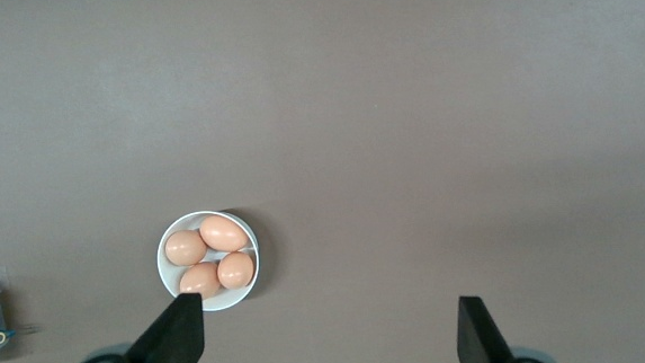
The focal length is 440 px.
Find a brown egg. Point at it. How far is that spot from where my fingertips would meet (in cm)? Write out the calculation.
Where the fingertips would meet: pixel (334, 306), depth: about 16.4 cm
Brown egg: pixel (198, 280), depth: about 50.1 cm
Ahead = object depth - fingertip depth = 50.1 - 16.4 = 33.7 cm
Right of the fingertips: about -17.9 cm
Down from the fingertips: about 9.4 cm
Straight-line distance = sqrt(ahead^2 + right^2 + down^2) = sqrt(33.7^2 + (-17.9)^2 + 9.4^2) = 39.3 cm
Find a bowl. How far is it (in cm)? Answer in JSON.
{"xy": [226, 298], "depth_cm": 51.8}
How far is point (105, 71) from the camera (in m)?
0.534
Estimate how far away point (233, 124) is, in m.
0.537
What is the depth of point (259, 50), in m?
0.530
